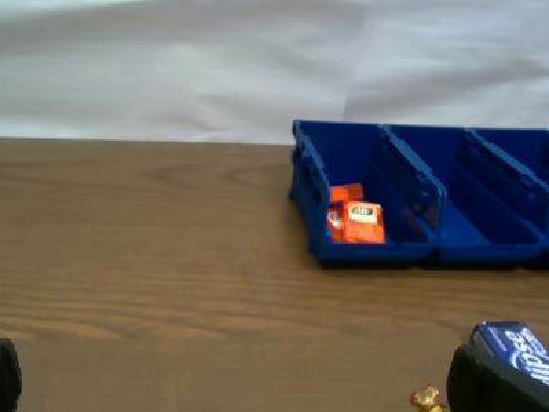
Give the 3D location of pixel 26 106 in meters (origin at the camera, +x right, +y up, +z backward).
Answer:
(-0.324, 0.130, -0.551)

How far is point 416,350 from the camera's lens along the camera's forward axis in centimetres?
33.8

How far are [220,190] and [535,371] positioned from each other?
0.330 m

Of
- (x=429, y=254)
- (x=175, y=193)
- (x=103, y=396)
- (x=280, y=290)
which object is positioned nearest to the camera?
(x=103, y=396)

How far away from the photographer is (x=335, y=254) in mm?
392

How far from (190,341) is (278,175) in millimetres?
285

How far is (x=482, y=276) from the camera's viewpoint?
425mm

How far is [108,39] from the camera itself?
1.721 ft

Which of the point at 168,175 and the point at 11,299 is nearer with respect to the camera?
the point at 11,299

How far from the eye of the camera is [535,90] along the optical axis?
0.647 metres

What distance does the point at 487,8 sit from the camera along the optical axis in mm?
574

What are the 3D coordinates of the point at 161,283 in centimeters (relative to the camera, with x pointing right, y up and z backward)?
(-9.4, -6.4, -36.4)

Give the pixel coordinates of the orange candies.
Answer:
[357, 217]

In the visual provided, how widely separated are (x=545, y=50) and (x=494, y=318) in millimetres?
415

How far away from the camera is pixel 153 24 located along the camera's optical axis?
52.5 cm

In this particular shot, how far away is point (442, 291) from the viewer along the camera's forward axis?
40.0cm

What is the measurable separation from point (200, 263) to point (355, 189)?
0.586ft

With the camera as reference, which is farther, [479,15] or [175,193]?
[479,15]

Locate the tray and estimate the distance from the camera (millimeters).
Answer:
(482, 164), 486 millimeters
